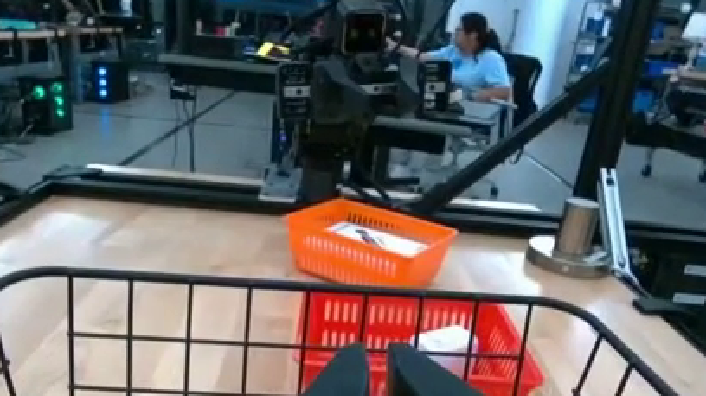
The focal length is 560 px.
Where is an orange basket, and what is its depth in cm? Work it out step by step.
Position in the image: (338, 258)
Edge pixels: (287, 225), (439, 267)
Apparent size = √((439 - 287)² + (267 - 225)²) = 158 px
Physical size ≈ 15.9 cm
Distance from the camera = focal length × physical size / apparent size = 560 × 15.9 / 158 = 56.4 cm
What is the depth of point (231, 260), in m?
0.602
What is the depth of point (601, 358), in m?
0.484
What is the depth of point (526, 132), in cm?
72.5
